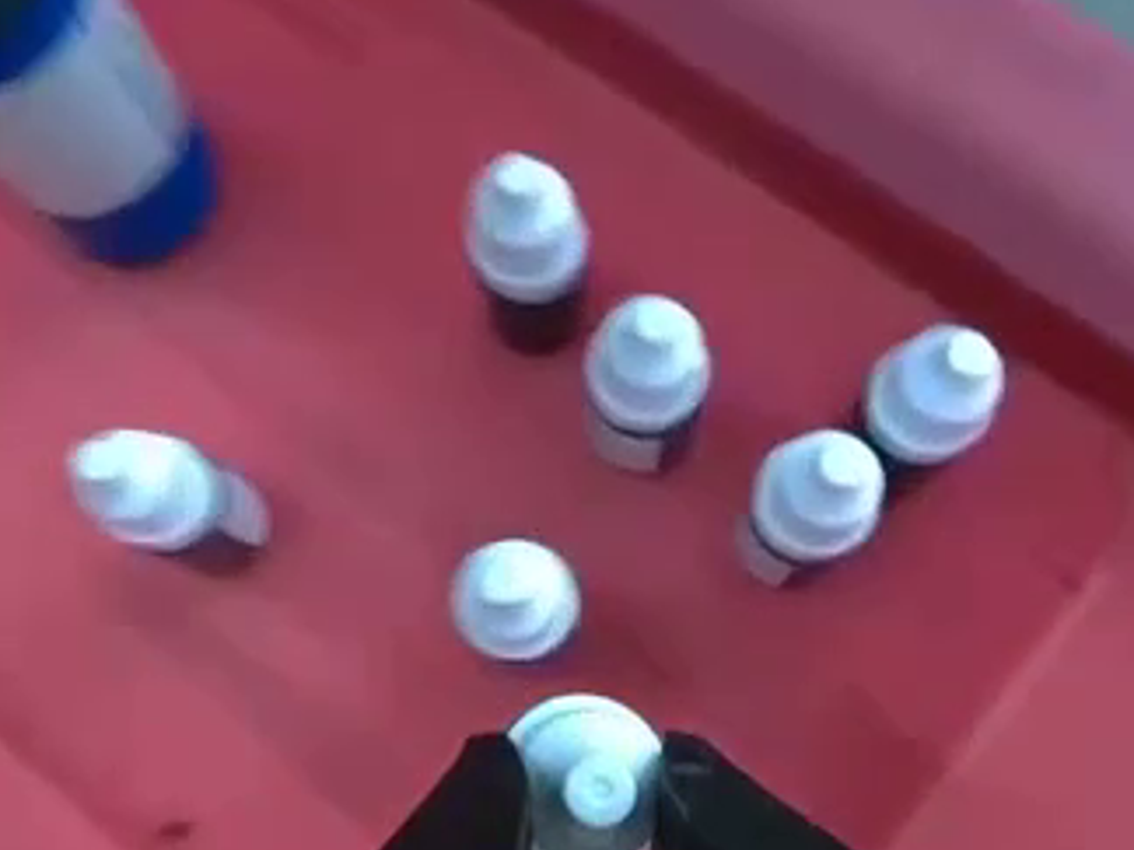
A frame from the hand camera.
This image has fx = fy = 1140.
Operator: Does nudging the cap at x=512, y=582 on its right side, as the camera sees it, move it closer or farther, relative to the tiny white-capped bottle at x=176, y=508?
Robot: closer
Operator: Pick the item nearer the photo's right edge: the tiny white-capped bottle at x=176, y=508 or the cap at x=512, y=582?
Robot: the cap
